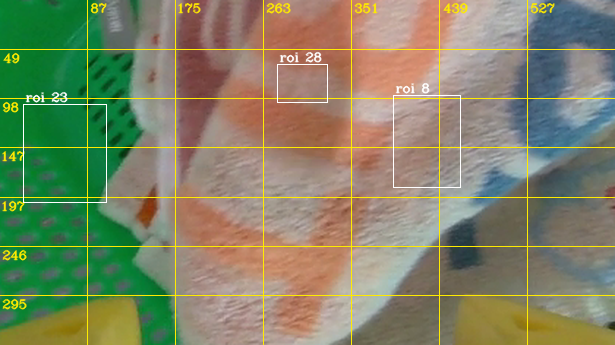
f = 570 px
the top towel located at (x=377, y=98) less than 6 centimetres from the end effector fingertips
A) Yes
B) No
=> A
